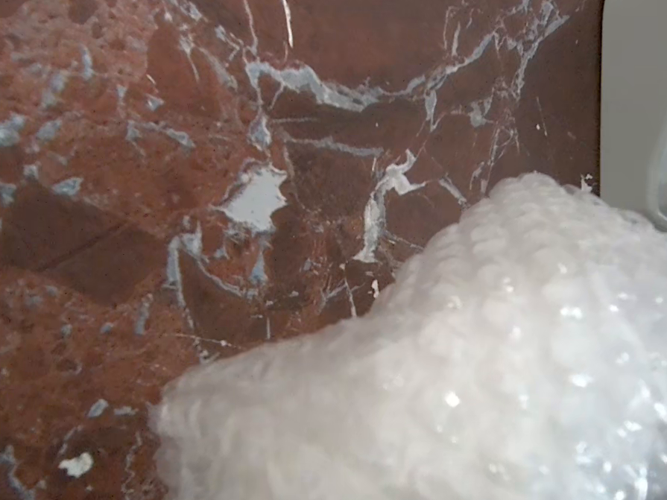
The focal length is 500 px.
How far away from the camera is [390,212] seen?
17.1 cm

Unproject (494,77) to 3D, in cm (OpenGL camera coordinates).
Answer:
(6.5, 6.3, -20.5)

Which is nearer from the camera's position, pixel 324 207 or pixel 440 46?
pixel 324 207

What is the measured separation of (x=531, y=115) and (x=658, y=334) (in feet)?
0.490

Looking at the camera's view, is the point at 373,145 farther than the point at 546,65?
No

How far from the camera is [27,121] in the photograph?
0.405 feet

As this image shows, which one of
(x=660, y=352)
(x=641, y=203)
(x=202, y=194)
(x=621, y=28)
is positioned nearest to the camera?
(x=660, y=352)

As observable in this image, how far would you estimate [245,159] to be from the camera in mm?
148

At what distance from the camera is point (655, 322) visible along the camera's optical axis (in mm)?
83

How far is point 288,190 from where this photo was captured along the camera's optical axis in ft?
0.503

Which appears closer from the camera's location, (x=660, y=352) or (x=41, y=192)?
(x=660, y=352)

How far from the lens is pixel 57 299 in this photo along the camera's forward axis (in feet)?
0.396

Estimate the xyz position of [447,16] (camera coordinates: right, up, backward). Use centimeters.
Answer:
(4.3, 7.9, -19.5)

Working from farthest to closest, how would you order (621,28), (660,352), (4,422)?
(621,28) → (4,422) → (660,352)

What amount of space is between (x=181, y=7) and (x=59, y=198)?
58 mm

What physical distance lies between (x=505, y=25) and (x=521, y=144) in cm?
4.5

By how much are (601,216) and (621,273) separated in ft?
0.063

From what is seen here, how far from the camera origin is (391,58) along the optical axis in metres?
0.179

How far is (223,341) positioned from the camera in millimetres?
138

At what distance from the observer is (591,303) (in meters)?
0.080

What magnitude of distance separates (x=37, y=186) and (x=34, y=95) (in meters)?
0.020

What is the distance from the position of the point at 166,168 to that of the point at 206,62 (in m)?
0.030

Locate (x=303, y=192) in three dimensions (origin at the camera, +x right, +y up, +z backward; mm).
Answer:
(-8, 15, -156)
